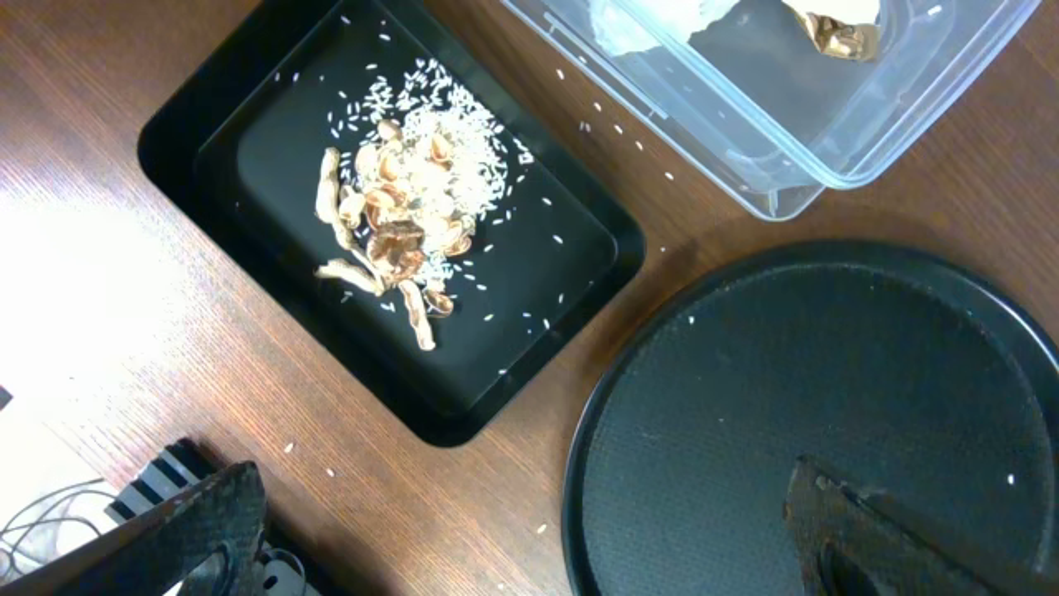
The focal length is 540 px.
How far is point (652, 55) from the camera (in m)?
0.35
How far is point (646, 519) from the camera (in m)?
0.38
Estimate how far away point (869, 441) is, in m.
0.37
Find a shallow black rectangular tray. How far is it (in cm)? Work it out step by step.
Position in the image: (237, 138)
Opposite edges: (230, 36), (550, 357)
Span in pixels = √((550 − 230)² + (357 − 36)²) = 453 px
Actual span ≈ 27.6 cm
Depth = focal length × actual span / span in pixels = 540 × 27.6 / 453 = 32.9 cm
